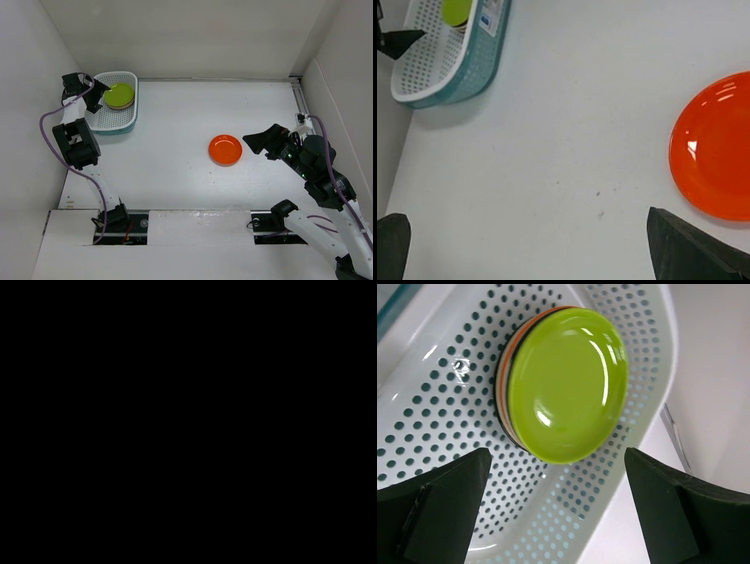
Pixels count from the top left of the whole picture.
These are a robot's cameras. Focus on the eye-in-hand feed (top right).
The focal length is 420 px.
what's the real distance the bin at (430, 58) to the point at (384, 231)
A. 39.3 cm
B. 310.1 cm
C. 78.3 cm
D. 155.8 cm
C
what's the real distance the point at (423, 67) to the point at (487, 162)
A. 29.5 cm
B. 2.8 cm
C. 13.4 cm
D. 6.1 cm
A
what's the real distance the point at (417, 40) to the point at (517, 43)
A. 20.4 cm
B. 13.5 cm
A
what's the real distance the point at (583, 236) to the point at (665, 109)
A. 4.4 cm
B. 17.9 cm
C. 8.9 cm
B
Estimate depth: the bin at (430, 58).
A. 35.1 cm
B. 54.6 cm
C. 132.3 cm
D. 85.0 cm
D
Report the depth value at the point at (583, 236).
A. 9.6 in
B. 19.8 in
B
